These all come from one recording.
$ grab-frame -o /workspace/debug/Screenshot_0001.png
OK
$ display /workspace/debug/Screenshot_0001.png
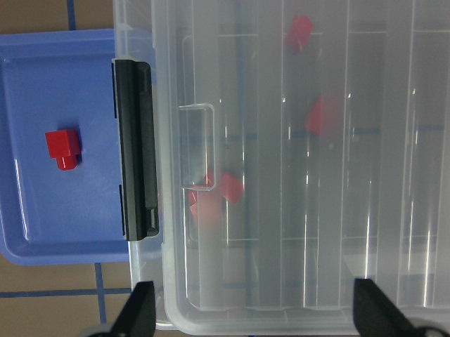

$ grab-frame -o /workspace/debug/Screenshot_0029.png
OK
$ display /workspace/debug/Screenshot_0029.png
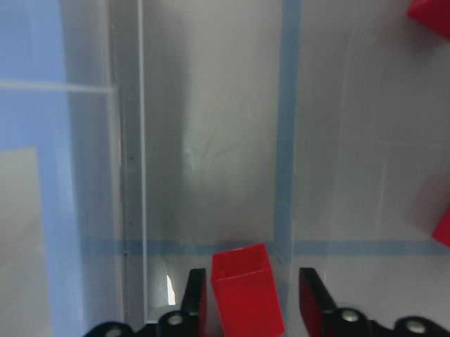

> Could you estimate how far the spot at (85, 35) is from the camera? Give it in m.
0.156 m.
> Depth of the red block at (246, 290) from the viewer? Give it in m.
0.163 m.
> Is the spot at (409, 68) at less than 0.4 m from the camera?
Yes.
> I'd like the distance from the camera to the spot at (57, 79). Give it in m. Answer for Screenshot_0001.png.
0.472 m.
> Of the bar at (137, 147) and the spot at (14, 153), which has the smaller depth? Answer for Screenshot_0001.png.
The bar at (137, 147).
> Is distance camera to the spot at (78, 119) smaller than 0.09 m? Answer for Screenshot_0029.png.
No.
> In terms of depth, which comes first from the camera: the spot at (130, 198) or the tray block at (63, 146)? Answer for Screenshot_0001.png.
The spot at (130, 198).
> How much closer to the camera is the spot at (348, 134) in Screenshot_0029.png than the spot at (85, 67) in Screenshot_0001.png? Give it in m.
0.284 m.
